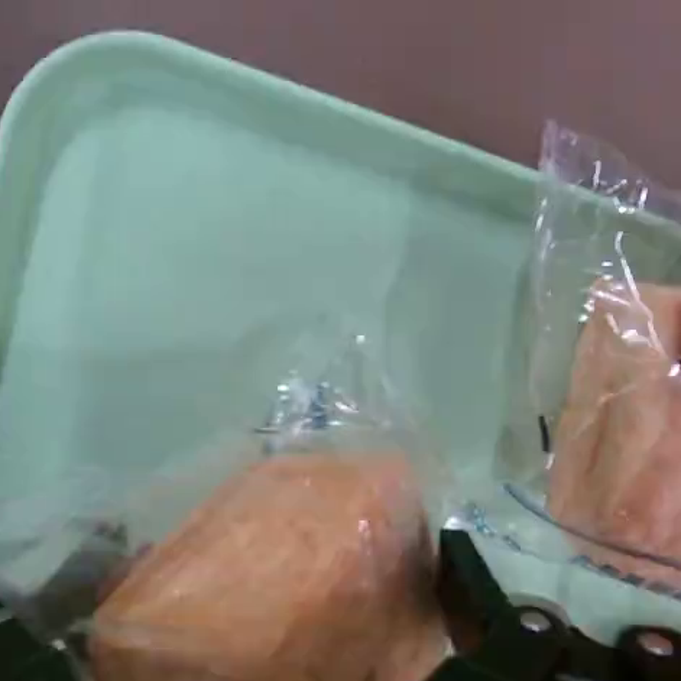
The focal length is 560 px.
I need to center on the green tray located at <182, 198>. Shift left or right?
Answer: Left.
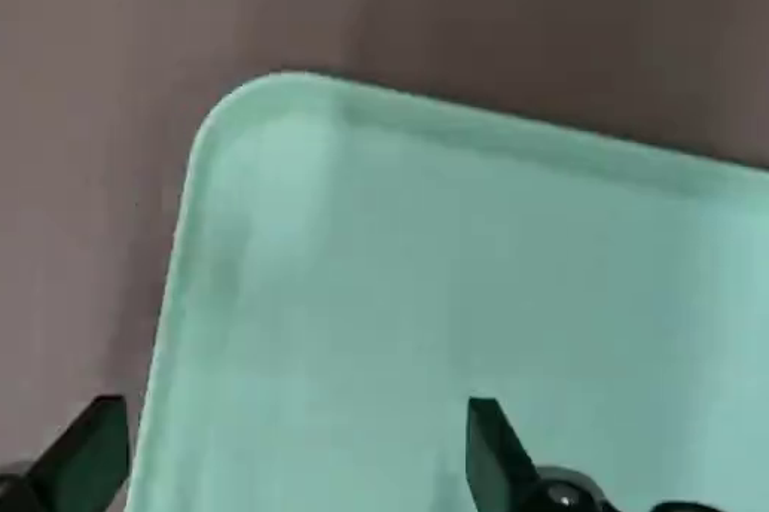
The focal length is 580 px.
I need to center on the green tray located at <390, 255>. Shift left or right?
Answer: Right.
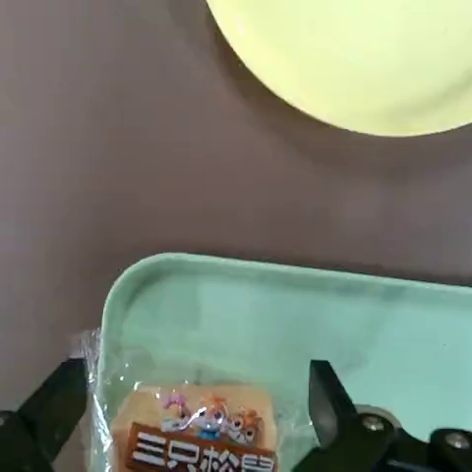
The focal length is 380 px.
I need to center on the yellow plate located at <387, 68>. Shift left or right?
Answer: Right.
